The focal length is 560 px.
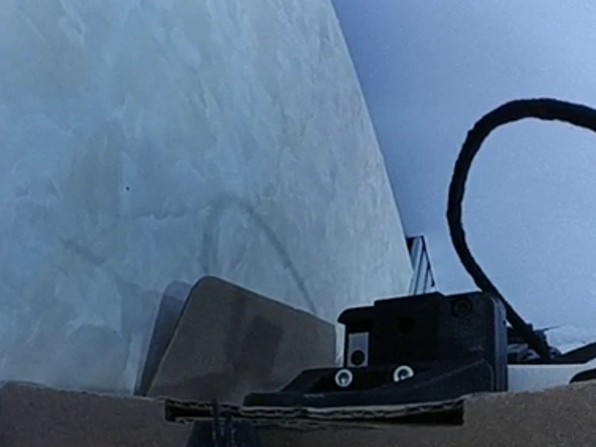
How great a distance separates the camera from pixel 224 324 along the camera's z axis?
0.24m

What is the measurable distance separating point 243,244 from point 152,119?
0.09m

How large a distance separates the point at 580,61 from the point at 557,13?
60 millimetres

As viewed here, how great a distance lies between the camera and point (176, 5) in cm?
25.9

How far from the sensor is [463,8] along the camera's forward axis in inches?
22.33

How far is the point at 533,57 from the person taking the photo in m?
0.57

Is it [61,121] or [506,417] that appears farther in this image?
[61,121]

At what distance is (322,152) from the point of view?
1.384ft

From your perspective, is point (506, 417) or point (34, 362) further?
point (34, 362)

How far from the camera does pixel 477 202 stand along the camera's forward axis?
0.68 meters

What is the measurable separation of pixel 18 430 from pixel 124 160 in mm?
112

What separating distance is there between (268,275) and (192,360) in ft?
0.31

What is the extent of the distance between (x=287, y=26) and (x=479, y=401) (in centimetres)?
36.5

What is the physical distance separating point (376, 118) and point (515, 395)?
0.60 metres

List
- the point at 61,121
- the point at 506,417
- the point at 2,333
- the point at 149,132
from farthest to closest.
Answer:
the point at 149,132
the point at 61,121
the point at 2,333
the point at 506,417

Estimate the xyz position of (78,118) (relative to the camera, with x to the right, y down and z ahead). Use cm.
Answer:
(-7.8, -3.7, 18.6)

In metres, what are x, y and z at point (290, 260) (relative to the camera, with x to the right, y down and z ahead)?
(-0.004, 0.023, 0.340)

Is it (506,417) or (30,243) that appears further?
(30,243)

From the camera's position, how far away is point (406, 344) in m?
0.20

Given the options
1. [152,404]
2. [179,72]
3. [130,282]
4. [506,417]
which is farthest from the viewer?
[179,72]

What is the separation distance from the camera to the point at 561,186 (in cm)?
63.9

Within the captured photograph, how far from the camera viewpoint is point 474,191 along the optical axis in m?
0.67

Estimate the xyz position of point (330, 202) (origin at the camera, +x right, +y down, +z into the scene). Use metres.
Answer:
(0.024, -0.016, 0.418)
